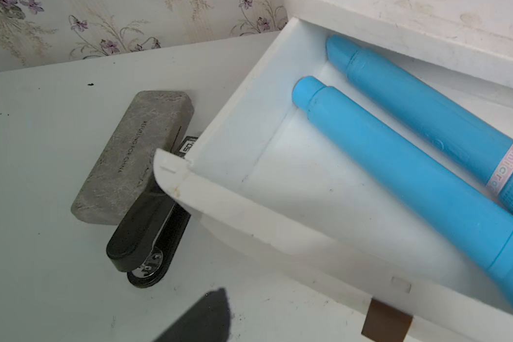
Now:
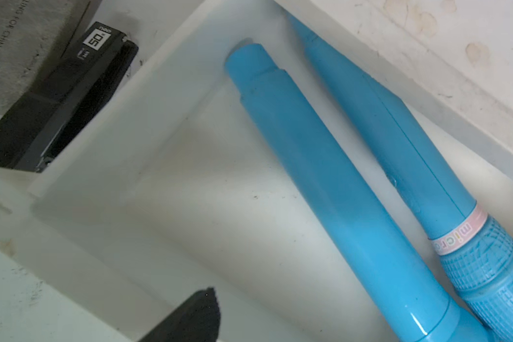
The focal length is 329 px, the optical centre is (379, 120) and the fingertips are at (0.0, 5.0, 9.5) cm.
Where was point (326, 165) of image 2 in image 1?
[381, 140]
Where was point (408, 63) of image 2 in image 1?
[419, 25]
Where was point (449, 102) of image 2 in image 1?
[456, 40]
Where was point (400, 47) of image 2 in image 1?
[411, 17]
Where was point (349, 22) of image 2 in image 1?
[372, 12]
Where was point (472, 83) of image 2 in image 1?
[469, 26]
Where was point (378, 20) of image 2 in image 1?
[392, 8]
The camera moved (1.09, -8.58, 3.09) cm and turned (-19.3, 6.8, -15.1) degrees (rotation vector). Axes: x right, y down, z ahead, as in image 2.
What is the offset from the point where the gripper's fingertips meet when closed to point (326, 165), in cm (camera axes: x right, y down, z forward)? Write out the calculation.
Match in image 1: (381, 140)
Lens distortion: small
With the camera's turn undone = (381, 140) rotated by (19.3, -6.8, 15.1) degrees = (351, 22)
Shift in y = 22 − 165 = -143 px
Pixels from centre = 22 − 120 = -98 px
Depth = (focal length × move down − pixels from centre × move ahead) / shift = (329 × (-8.58) − (-98) × 3.09) / (-143) = (-2822.82 − (-302.82)) / (-143) = -2520 / (-143) = 17.6 cm
Right of the camera = (x − centre x) × depth / focal length = (326 − 379) × 17.6 / 329 = -2.8 cm
Down from the camera = (y − centre y) × depth / focal length = (165 − 120) × 17.6 / 329 = 2.4 cm
Offset = (right, down, depth) − fingertips = (-2.8, 2.4, 17.6) − (0.0, 5.0, 9.5) = (-2.8, -2.6, 8.1) cm
Between the fingers? no
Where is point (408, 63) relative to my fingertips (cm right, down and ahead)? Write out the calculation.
Match in image 1: (419, 25)
Lens distortion: small
With the camera's turn undone = (419, 25) rotated by (19.3, -6.8, 15.1) degrees = (426, -98)
Shift in y = -98 − 63 = -161 px
Pixels from centre = -98 − 120 = -218 px
Depth = (focal length × move down − pixels from centre × move ahead) / shift = (329 × (-8.58) − (-218) × 3.09) / (-161) = (-2822.82 − (-673.62)) / (-161) = -2149.2 / (-161) = 13.3 cm
Right of the camera = (x − centre x) × depth / focal length = (408 − 379) × 13.3 / 329 = 1.2 cm
Down from the camera = (y − centre y) × depth / focal length = (63 − 120) × 13.3 / 329 = -2.3 cm
Offset = (right, down, depth) − fingertips = (1.2, -2.3, 13.3) − (0.0, 5.0, 9.5) = (1.2, -7.3, 3.8) cm
Between the fingers? no
